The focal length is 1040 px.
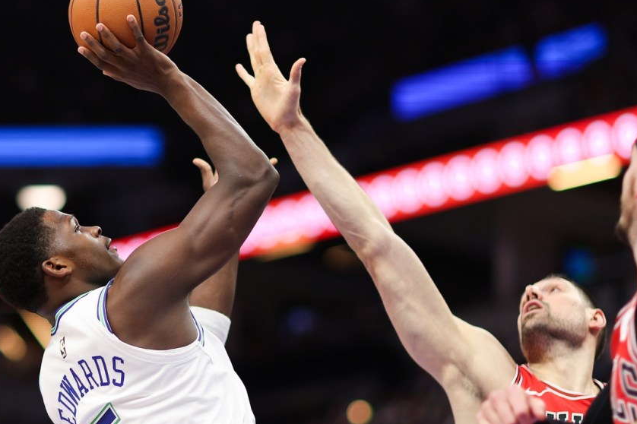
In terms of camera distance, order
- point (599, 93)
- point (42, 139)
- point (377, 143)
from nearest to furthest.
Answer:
point (599, 93), point (377, 143), point (42, 139)

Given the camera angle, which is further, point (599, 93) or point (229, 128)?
point (599, 93)

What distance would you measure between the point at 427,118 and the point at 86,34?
13.8 m

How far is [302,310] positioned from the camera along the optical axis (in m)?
24.0

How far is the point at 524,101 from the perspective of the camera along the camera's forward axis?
15.4 metres

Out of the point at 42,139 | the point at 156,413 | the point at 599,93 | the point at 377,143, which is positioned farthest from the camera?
the point at 42,139

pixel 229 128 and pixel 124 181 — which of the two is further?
pixel 124 181

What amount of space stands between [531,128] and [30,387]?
42.0 feet

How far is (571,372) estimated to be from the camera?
12.7ft

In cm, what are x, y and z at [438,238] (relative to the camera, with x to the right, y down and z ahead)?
(221, 49, 1900)

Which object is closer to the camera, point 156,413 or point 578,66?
point 156,413

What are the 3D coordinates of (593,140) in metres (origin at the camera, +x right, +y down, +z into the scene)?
(3.14, -0.81, 11.86)

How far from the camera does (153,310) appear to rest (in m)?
3.29

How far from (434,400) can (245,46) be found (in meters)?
9.90

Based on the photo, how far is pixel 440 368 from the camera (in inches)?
145

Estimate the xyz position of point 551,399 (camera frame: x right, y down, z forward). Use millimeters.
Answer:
(837, 673, 3721)

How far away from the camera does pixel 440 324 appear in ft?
12.0

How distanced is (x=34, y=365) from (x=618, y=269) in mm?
14219

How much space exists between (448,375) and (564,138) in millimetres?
9091

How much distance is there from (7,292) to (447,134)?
44.0 ft

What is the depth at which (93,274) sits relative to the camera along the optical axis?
11.9 ft

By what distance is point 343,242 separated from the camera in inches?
806

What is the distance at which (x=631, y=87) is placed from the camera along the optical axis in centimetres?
1216
